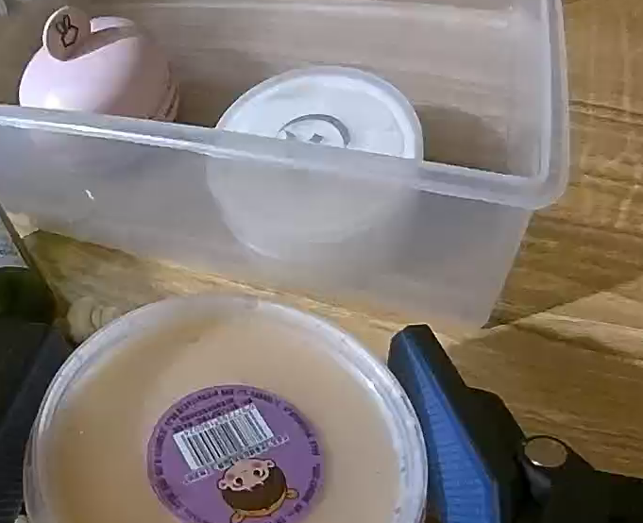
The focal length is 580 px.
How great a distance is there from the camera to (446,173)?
0.107m

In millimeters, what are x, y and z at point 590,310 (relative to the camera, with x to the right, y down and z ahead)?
(82, 16, 164)

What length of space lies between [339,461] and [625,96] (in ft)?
0.605

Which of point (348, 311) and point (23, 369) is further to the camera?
point (348, 311)

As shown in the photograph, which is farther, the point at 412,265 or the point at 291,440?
the point at 412,265

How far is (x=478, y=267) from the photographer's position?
137mm

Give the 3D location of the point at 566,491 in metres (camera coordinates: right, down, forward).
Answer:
(0.036, 0.033, 0.073)

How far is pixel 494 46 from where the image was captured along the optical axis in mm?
225

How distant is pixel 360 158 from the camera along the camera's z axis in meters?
0.111

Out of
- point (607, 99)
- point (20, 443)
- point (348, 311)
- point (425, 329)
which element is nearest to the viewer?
point (20, 443)

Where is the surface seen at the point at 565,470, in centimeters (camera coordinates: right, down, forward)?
(3.7, 3.1, 7.8)

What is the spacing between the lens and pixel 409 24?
0.238m

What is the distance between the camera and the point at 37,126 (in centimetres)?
13.0

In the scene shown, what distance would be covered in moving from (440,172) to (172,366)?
6.1 cm

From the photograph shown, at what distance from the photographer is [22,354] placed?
96 mm

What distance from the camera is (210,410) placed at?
98 millimetres

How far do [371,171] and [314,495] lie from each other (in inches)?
2.34

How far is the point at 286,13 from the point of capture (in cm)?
25.2

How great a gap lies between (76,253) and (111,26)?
8.7 centimetres

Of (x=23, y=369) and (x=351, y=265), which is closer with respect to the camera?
(x=23, y=369)

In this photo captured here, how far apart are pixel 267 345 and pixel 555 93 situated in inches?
3.02

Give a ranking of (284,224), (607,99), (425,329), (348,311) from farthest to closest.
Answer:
(607,99) > (348,311) > (284,224) > (425,329)
